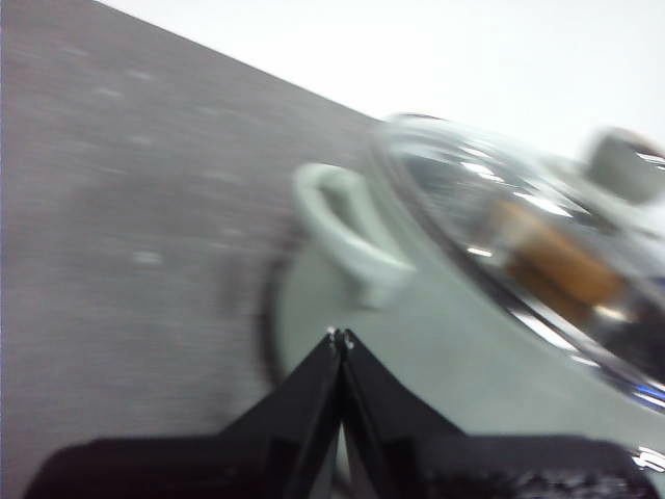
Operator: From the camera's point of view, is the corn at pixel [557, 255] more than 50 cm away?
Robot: no
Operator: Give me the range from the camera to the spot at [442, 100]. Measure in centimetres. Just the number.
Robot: 80.0
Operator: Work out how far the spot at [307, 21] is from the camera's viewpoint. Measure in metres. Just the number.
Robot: 0.685
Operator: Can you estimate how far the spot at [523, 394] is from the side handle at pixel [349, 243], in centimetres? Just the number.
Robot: 8.2
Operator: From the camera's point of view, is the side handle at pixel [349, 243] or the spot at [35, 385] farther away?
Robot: spot at [35, 385]
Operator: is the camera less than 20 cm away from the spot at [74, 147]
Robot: no
